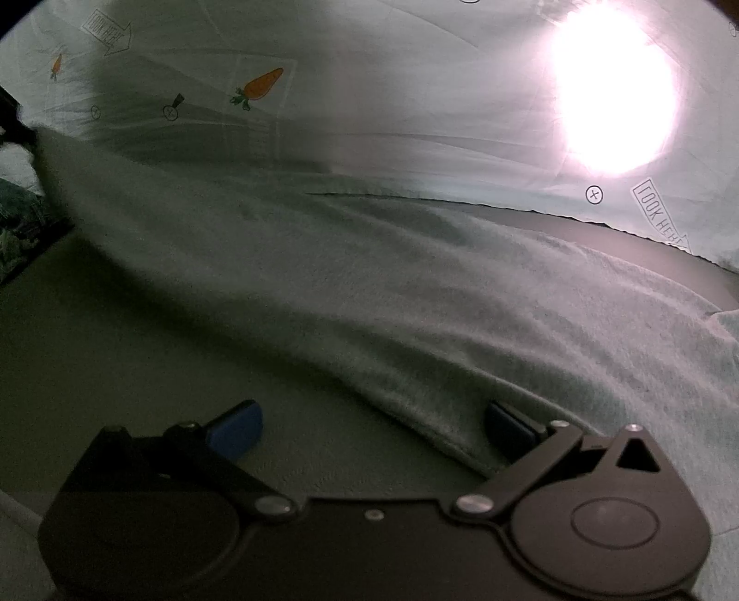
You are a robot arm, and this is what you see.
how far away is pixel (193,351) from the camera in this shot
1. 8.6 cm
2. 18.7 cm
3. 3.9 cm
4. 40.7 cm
2.
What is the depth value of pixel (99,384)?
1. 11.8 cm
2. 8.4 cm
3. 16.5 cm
3.
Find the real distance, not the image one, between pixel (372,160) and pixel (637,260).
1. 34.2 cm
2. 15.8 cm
1.
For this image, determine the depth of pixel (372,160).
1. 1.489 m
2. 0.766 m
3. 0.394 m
3.
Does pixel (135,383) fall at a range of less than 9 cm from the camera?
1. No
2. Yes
1.
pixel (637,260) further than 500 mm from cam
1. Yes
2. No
2.
